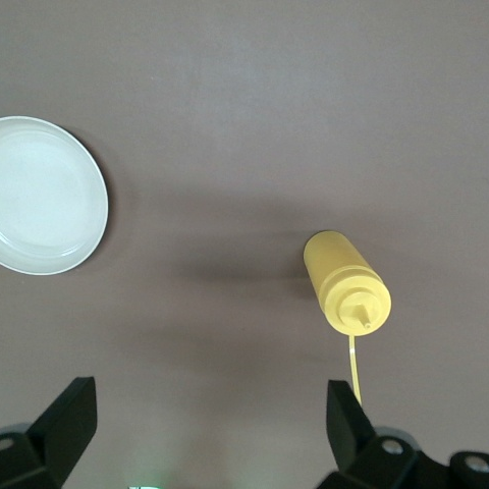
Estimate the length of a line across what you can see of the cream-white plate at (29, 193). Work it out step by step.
Actual size ~ 19.9 cm
Opposite edges: (29, 117), (29, 273)
Apparent size = 273 - 117 = 156 px
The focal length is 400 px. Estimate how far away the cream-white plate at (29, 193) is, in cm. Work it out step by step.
Distance = focal length * actual size / apparent size = 400 * 19.9 / 156 = 51.0 cm
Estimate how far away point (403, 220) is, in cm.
50.3
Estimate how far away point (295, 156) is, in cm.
48.6
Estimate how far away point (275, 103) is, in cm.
47.1
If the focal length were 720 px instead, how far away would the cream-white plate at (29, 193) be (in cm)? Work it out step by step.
Distance = focal length * actual size / apparent size = 720 * 19.9 / 156 = 91.8 cm
